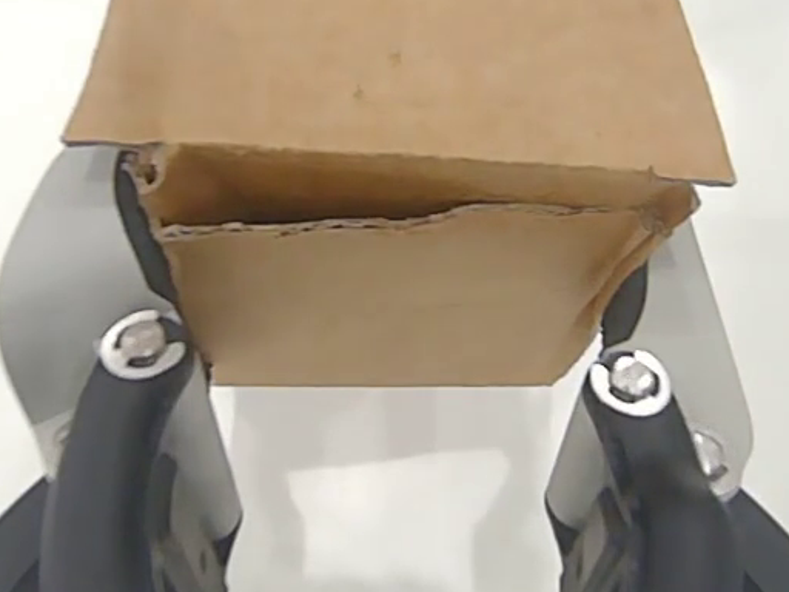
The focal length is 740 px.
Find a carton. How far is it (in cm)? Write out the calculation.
Location: (395, 68)
Edge pixels: (89, 79), (719, 124)
Size in the image = √((719 - 89)² + (124 - 79)²) = 632 px
Actual size ≈ 8.0 cm
Depth = focal length · actual size / size in the image = 740 · 8.0 / 632 = 9.4 cm
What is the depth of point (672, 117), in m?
0.09
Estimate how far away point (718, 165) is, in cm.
8.9
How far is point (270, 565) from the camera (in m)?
0.20
